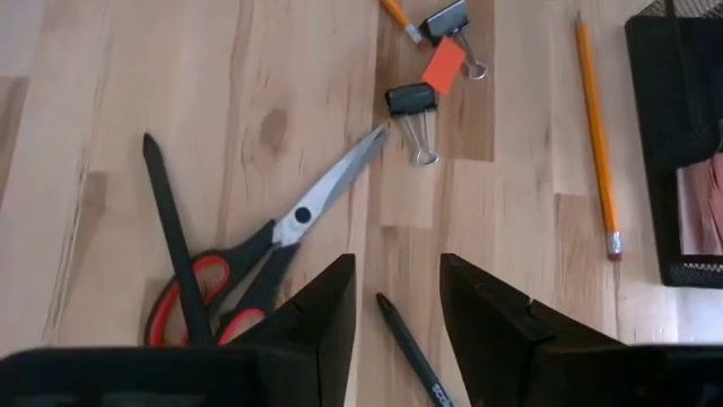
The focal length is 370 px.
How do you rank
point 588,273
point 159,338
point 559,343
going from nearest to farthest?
point 559,343
point 159,338
point 588,273

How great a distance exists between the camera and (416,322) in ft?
0.767

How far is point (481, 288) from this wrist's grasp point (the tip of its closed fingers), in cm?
3.3

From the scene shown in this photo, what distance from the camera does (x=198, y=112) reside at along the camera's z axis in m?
0.237

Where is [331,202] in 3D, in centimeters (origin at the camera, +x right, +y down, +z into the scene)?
(-2.4, -0.1, 23.8)

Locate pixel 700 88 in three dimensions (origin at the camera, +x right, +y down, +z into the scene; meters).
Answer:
(0.251, -0.087, 0.275)

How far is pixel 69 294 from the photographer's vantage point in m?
0.213

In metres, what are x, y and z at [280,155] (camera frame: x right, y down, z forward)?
(-0.058, -0.032, 0.240)

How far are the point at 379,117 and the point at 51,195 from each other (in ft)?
0.685

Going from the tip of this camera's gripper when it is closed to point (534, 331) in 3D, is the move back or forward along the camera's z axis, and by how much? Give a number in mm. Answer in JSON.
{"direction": "back", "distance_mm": 48}

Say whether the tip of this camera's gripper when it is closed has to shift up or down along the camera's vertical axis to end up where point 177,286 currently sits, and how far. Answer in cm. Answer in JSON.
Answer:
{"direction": "down", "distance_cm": 3.0}

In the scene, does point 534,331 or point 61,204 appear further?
point 61,204

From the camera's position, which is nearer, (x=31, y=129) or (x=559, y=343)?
(x=559, y=343)

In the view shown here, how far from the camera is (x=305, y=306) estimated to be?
70 mm

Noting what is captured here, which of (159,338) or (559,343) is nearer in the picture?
(559,343)

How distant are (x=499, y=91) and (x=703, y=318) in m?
0.215

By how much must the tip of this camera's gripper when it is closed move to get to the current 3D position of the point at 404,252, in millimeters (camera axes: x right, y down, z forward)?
(13, 13, 130)

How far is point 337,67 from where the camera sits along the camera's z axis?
0.253m

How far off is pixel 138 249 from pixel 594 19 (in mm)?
364

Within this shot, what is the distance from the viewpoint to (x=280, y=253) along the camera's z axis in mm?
227

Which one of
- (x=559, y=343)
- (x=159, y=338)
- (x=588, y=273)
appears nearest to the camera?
(x=559, y=343)

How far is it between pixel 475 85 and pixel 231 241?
0.198 m

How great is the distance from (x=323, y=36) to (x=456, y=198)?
0.146 metres

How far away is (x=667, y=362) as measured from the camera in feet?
0.116

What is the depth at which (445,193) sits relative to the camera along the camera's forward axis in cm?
24.9

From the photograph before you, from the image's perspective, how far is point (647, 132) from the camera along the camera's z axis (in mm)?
270

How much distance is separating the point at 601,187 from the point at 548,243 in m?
0.059
